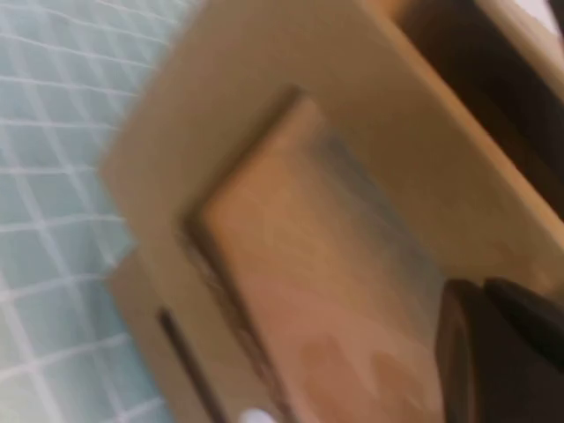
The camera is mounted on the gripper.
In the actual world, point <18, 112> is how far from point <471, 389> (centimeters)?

Best guess: 42.2 cm.

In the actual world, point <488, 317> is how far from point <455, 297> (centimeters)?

Best guess: 1.0 cm.

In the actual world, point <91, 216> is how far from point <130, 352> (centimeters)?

Best guess: 11.5 cm.

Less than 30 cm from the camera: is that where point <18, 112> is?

No.

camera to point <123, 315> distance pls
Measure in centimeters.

Close to 35.4 cm.

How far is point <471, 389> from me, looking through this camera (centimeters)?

It's roughly 7.0 cm from the lens.

